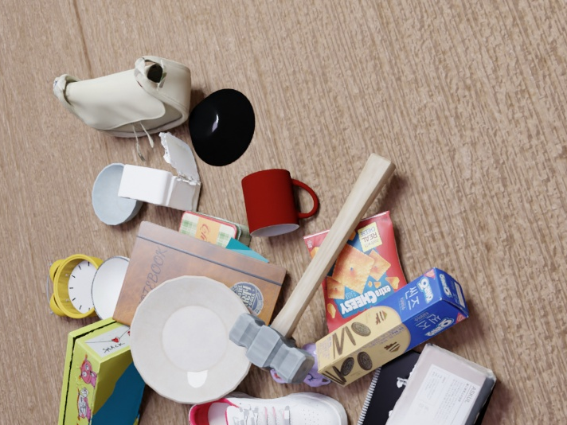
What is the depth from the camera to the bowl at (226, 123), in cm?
114.5
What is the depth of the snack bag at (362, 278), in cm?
99.9
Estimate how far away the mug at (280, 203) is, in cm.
106.5
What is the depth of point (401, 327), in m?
0.92
